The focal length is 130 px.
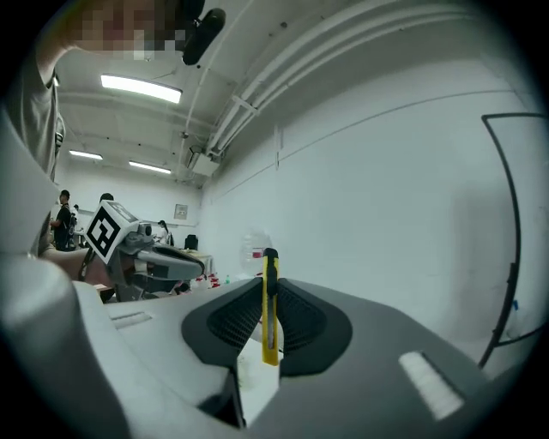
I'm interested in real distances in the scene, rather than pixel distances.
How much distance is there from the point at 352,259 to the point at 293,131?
1387mm

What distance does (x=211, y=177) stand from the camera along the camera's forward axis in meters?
3.650

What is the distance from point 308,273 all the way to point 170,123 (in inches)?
131.76

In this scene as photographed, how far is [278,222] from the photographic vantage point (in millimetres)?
1300

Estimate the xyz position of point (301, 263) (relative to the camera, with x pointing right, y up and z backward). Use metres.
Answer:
(0.226, -0.388, -1.027)

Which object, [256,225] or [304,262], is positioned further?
[256,225]

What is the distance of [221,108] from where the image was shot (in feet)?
6.228

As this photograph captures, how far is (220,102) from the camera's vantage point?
69.65 inches

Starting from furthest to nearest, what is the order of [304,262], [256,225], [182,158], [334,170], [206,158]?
[182,158]
[206,158]
[256,225]
[304,262]
[334,170]

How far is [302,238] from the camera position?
1.056m

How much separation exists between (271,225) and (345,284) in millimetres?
878

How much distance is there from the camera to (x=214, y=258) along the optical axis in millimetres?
2602

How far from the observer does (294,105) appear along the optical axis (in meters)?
1.349

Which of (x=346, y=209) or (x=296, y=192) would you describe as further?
(x=296, y=192)

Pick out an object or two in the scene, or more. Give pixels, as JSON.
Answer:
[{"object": "yellow utility knife", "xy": [269, 300]}]

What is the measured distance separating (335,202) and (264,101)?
1345 mm

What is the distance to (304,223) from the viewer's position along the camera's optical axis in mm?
1060

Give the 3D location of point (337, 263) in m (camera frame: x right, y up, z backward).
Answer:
(0.432, -0.320, -0.808)
